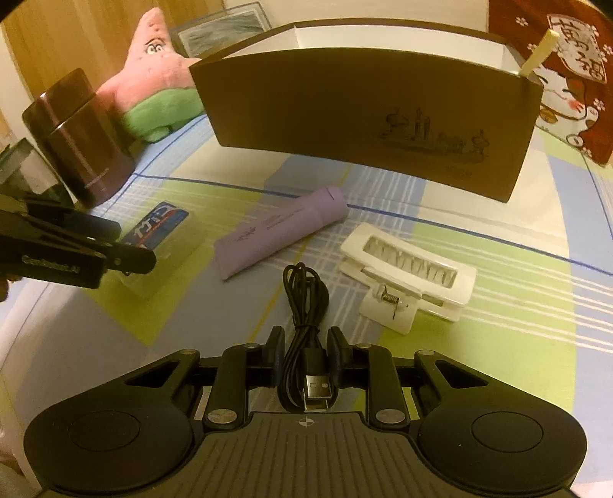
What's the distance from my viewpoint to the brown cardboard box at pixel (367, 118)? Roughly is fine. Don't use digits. twenty-two centimetres
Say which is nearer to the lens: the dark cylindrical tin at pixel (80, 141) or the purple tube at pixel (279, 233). the purple tube
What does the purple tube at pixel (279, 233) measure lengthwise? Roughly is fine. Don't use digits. eleven centimetres
